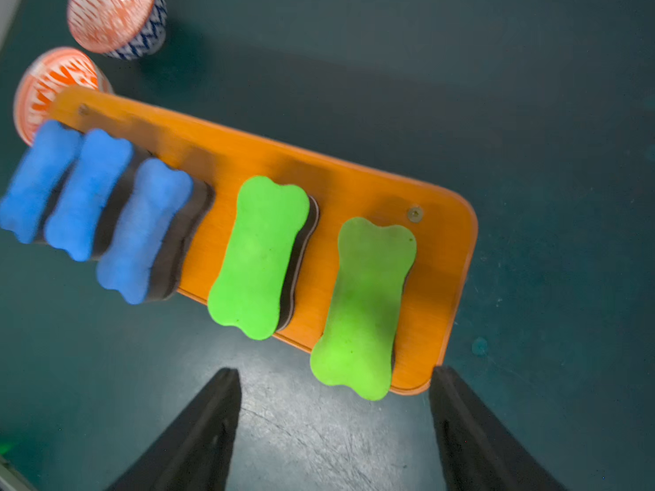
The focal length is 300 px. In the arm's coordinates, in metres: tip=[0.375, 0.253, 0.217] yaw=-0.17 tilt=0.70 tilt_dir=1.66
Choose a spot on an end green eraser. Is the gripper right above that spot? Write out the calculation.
End green eraser: pixel (362, 310)
Where the gripper would land: (353, 364)
Gap right in the picture ~ 0.005 m
Gap up in the picture ~ 0.021 m
Picture right, in the arm's axes = (cos(yaw), sin(yaw)) = (cos(-0.17), sin(-0.17)) = (0.986, -0.169)
Picture up, in the arm's axes = (-sin(yaw), cos(yaw)) = (0.169, 0.986)
Move = gap right * picture right + gap up * picture up = 0.005 * (0.986, -0.169) + 0.021 * (0.169, 0.986) = (0.008, 0.020) m
Goal = tip + move = (0.375, 0.253) + (0.008, 0.020) = (0.383, 0.273) m
Distance to move = sqrt(0.008**2 + 0.020**2) = 0.022 m
Lined up (within 0.02 m)? 0.022 >= 0.02, so no
